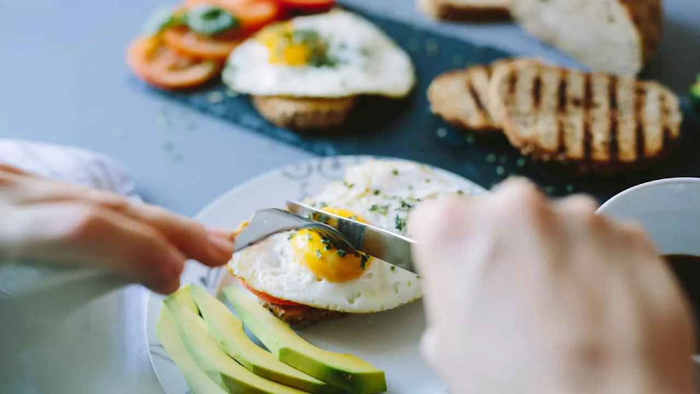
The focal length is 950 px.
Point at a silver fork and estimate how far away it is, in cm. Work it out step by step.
Location: (286, 224)
Edges: (245, 226), (357, 251)
Span in the image = √((357 - 245)² + (251 - 226)²) = 115 px
True span ≈ 5.9 cm
Depth = focal length × true span / span in the image = 950 × 5.9 / 115 = 48.7 cm
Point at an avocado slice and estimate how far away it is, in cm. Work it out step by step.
Location: (216, 354)
Edges: (163, 301), (302, 393)
Span in the image = √((302 - 163)² + (393 - 301)²) = 167 px
True span ≈ 8.2 cm
Depth = focal length × true span / span in the image = 950 × 8.2 / 167 = 46.6 cm
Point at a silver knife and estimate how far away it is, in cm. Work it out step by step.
Location: (364, 236)
Edges: (287, 201), (412, 259)
Span in the image = √((412 - 287)² + (259 - 201)²) = 138 px
True span ≈ 6.4 cm
Depth = focal length × true span / span in the image = 950 × 6.4 / 138 = 44.1 cm
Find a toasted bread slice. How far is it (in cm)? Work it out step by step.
Location: (584, 116)
Edges: (491, 101), (679, 132)
Span in the image = √((679 - 491)² + (132 - 101)²) = 191 px
True span ≈ 12.4 cm
Depth = focal length × true span / span in the image = 950 × 12.4 / 191 = 61.7 cm
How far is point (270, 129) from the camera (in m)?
0.65
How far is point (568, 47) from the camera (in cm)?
70.9
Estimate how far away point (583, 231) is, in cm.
31.4
